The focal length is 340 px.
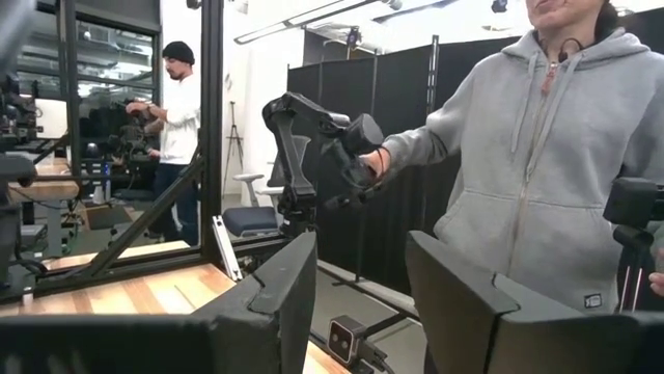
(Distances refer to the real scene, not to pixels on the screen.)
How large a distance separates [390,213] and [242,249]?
167.7 centimetres

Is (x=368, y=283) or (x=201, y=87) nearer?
(x=201, y=87)

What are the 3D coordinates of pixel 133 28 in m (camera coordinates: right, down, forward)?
(-2.613, -2.099, 4.320)

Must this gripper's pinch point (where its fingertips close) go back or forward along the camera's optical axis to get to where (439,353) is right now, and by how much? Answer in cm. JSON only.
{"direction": "back", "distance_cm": 2.6}

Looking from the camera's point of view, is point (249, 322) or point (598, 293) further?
point (598, 293)

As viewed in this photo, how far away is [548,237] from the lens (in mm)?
549

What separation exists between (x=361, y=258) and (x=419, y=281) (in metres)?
2.53

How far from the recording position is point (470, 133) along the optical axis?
0.66 metres

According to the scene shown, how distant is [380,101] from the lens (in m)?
2.26

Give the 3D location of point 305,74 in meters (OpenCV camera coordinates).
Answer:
(-0.238, -0.956, 2.773)

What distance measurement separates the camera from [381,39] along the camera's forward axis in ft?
12.35

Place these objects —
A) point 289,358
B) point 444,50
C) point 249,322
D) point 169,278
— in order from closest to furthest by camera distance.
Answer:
point 249,322
point 289,358
point 169,278
point 444,50

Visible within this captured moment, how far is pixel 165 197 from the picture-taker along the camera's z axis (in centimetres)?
66.3

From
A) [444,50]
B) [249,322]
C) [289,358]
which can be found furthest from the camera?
[444,50]

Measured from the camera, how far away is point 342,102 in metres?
2.48

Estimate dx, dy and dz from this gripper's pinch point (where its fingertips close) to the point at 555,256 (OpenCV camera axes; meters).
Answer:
(0.351, 0.088, 0.434)

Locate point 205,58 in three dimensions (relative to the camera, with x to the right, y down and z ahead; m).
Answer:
(-0.255, -0.261, 0.664)

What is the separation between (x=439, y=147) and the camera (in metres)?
0.73

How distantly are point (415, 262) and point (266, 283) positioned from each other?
0.05m

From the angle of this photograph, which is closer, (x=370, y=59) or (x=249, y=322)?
(x=249, y=322)

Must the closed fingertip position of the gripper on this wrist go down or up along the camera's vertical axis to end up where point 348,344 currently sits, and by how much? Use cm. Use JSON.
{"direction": "down", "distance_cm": 18.0}

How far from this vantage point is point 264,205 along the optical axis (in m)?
2.68

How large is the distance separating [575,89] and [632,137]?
0.365ft

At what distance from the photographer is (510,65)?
61.6 centimetres

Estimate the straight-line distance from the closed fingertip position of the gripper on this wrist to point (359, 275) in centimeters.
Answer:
257.5

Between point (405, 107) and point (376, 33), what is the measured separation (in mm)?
2067

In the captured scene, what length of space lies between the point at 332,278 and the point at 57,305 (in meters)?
2.30
